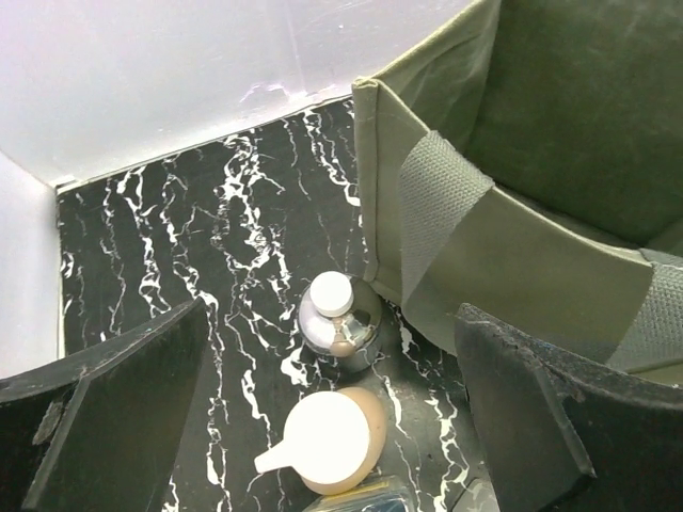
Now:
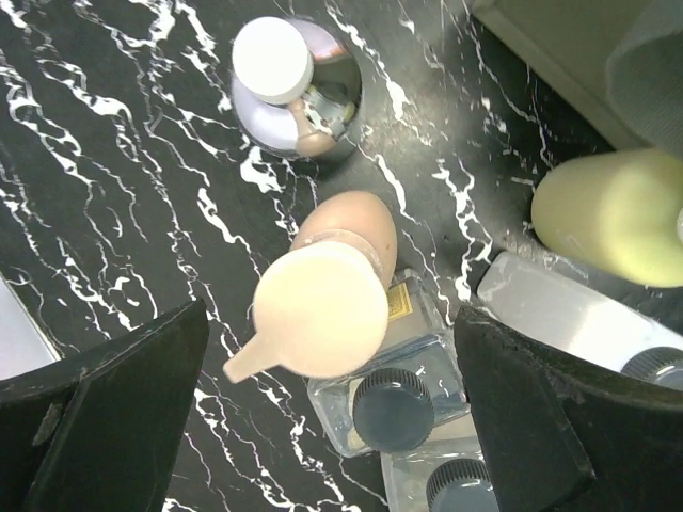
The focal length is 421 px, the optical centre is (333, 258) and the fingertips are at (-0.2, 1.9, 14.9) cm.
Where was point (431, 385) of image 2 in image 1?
out of view
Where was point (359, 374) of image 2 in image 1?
out of view
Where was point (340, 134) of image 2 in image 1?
[360, 347]
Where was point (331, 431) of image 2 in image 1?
out of view
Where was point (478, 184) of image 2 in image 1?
[460, 415]
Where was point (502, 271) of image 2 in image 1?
[475, 498]
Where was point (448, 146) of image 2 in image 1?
[439, 381]
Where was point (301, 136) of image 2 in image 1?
[335, 341]
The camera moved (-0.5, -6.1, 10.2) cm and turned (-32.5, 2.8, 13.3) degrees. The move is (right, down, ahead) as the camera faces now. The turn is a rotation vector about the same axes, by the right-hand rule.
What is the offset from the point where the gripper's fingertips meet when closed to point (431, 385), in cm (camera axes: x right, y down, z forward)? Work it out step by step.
In image 1: out of view, so can't triangulate
Depth: about 19.0 cm
Right of the camera = (x - centre x) * depth / focal length = (431 - 333) * 19.0 / 421 = 4.4 cm
Down from the camera = (y - centre y) * depth / focal length = (385 - 258) * 19.0 / 421 = 5.7 cm
From the fingertips = (right, down, depth) - fingertips = (4.4, 5.7, 19.0) - (-0.2, 1.9, 14.9) = (4.6, 3.8, 4.1) cm
Is that point where the fingertips would close? no
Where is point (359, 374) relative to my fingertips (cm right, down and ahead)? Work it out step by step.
In image 1: out of view, so can't triangulate
Depth: about 19.3 cm
Right of the camera = (x - centre x) * depth / focal length = (359 - 333) * 19.3 / 421 = 1.2 cm
Down from the camera = (y - centre y) * depth / focal length = (374 - 258) * 19.3 / 421 = 5.3 cm
From the fingertips = (right, down, depth) - fingertips = (1.2, 5.3, 19.3) - (-0.2, 1.9, 14.9) = (1.4, 3.4, 4.4) cm
Is that point where the fingertips would close? no
